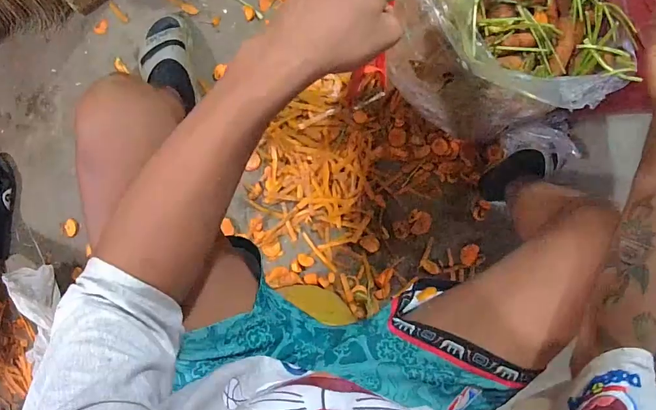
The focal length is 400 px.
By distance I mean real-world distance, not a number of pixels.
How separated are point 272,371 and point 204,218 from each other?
189 mm

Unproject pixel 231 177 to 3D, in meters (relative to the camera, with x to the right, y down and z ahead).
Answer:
(-0.068, -0.019, 0.277)

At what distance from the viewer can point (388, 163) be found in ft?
2.777

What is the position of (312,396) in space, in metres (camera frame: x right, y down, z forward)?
(-0.014, 0.144, 0.279)

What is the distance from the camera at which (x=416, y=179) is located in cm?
84.5

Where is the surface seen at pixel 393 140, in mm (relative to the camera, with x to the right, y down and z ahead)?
(138, -137, 838)

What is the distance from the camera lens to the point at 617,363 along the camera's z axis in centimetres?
26.7

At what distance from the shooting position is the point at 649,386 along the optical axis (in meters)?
0.233

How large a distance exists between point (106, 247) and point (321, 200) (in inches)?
23.12

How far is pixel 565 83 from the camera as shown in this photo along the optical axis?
43.3 cm

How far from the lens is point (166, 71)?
0.715 m

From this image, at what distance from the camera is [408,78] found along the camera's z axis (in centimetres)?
63.7

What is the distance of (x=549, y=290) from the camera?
0.376m

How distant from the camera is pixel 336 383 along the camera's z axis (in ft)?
0.968
